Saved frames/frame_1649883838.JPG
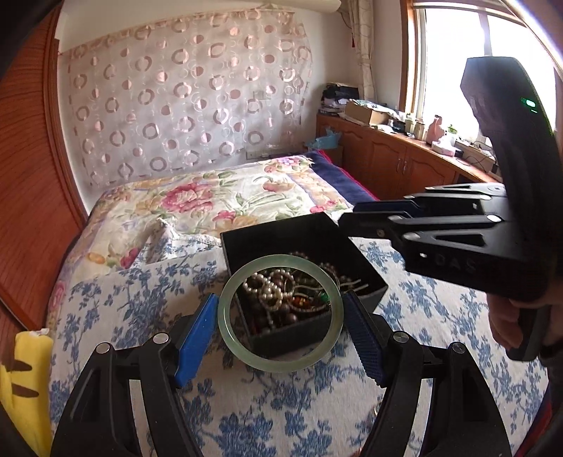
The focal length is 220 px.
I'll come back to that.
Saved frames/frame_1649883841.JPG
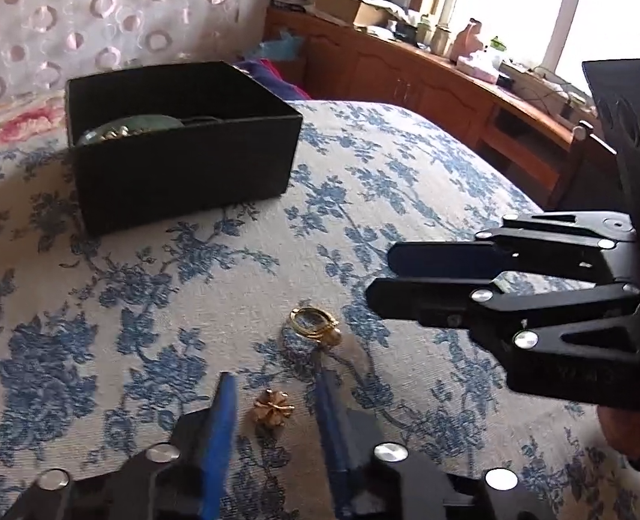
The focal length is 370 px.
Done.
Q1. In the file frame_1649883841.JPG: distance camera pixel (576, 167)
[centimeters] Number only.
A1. 66.4

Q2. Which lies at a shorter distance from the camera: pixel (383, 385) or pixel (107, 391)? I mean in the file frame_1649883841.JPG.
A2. pixel (107, 391)

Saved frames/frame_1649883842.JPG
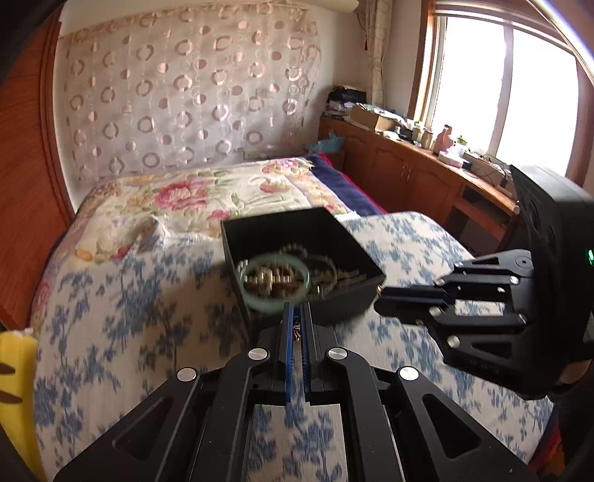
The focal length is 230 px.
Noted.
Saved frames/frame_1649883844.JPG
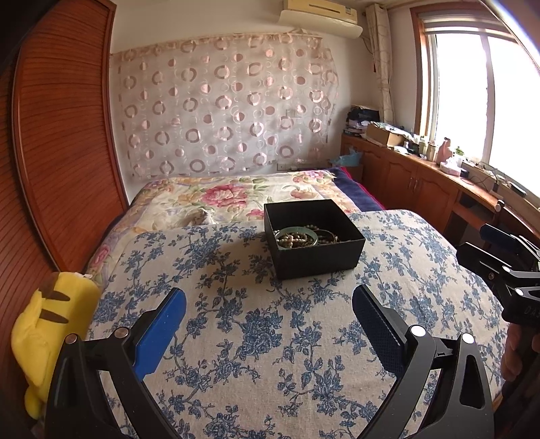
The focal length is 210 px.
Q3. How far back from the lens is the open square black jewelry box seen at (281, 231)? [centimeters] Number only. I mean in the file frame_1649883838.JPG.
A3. 25.0

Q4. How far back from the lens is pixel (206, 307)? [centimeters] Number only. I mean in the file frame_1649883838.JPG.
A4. 9.7

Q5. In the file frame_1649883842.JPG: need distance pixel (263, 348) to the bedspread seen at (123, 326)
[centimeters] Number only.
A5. 19.8

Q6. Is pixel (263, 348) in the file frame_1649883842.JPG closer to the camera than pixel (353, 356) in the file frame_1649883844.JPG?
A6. yes

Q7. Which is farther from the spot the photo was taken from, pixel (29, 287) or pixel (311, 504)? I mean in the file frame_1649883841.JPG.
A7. pixel (29, 287)

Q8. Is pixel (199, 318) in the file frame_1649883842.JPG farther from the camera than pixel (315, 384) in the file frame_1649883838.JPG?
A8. yes

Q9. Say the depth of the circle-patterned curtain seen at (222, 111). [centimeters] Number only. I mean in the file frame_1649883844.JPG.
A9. 173.5

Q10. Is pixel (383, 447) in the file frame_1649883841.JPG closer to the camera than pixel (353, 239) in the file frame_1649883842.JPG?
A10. yes

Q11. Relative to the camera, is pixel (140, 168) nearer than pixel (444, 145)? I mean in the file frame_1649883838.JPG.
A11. no

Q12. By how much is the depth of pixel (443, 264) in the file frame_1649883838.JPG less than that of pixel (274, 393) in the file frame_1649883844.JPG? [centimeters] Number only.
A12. 8.7

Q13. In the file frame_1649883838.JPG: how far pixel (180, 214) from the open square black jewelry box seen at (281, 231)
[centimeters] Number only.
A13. 77.3

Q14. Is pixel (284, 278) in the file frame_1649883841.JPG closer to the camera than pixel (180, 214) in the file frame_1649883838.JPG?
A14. yes

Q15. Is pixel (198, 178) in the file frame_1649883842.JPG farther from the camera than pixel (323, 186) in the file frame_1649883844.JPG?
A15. no

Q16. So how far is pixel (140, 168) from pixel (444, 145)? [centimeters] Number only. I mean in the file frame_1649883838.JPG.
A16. 238.3

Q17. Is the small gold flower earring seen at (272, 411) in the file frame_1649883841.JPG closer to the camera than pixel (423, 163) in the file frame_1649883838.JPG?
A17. yes

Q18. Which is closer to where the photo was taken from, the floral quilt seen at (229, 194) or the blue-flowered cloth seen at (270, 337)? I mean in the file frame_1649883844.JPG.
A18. blue-flowered cloth

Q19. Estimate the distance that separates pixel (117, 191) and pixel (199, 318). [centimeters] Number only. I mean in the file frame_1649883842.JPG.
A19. 113.7

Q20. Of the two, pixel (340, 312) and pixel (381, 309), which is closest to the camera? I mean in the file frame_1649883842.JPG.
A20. pixel (381, 309)

